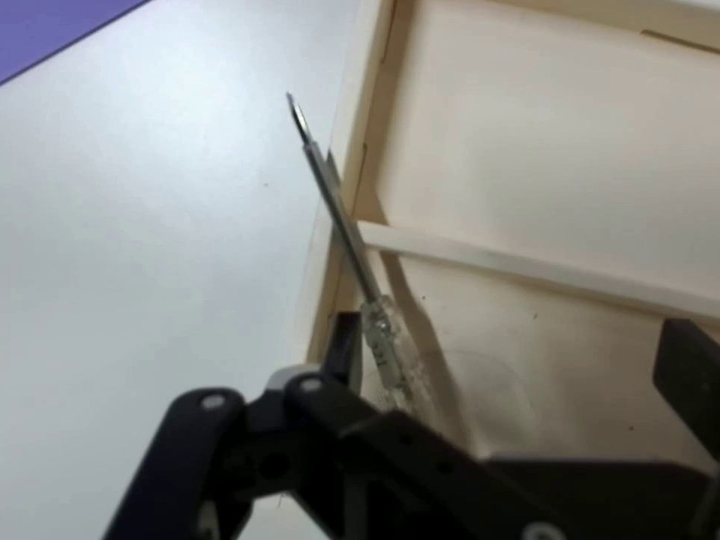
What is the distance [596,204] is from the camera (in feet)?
0.591

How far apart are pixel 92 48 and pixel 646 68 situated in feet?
0.602

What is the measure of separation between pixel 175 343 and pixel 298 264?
0.053 m

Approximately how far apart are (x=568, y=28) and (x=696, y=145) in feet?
0.190

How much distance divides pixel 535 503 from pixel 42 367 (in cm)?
19.0

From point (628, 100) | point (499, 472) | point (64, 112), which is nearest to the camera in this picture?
point (499, 472)

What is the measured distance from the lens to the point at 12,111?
197 millimetres

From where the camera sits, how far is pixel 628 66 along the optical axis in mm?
174

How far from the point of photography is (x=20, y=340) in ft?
0.676

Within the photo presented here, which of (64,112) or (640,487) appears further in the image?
(64,112)

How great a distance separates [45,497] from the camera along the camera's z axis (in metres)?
0.212

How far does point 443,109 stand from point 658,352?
0.102 metres

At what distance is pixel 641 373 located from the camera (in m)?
0.184

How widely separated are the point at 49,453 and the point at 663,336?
0.212 meters

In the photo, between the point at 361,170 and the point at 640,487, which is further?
the point at 361,170

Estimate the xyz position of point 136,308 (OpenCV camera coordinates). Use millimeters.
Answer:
(-78, 14, 201)

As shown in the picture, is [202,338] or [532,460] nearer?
[532,460]

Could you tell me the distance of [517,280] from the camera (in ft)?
0.608

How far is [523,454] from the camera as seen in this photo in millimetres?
191

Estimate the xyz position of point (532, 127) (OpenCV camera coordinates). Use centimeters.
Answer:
(5.7, -4.8, 17.9)

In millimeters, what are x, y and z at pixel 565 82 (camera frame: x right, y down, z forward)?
(68, -62, 177)

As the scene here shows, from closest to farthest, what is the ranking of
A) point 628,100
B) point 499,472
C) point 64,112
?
point 499,472
point 628,100
point 64,112

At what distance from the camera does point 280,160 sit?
0.624 feet
